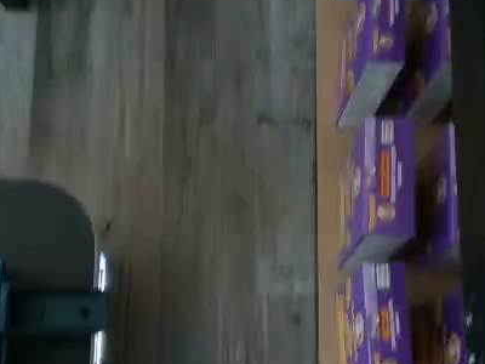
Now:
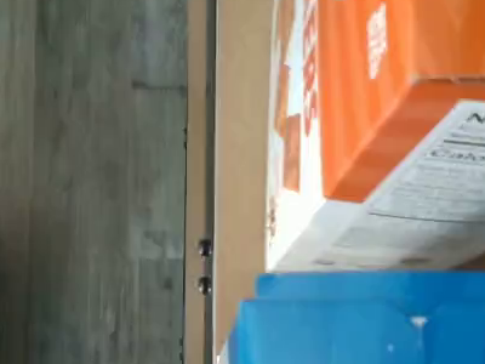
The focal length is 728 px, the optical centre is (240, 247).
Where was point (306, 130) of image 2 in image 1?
out of view
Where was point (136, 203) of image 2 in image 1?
[264, 239]
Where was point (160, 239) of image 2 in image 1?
[288, 274]
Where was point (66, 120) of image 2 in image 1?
[194, 157]
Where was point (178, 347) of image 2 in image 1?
out of view
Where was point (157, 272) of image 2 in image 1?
[285, 308]
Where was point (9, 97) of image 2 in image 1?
[139, 135]
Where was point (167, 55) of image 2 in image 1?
[292, 90]
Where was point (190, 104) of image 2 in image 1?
[320, 141]
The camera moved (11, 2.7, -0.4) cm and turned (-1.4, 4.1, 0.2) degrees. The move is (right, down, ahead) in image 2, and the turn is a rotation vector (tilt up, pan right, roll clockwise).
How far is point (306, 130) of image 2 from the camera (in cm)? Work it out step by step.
Match in image 1: out of view, so can't triangulate
Estimated depth ≈ 23.3 cm
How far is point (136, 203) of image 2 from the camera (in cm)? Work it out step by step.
Match in image 1: (264, 239)
Lens distortion: small
With the camera's turn undone = (264, 239) rotated by (1.4, -4.1, -0.2) degrees = (212, 221)
Shift in x = 212 - 136 = 76 px
Pixels from centre = 212 - 240 = -28 px
Depth = (focal length · move right - pixels from centre · move ahead) / shift = (728 · 11 - (-28) · (-0.4)) / 76 = (8008 - 11.2) / 76 = 7996.8 / 76 = 105.2 cm
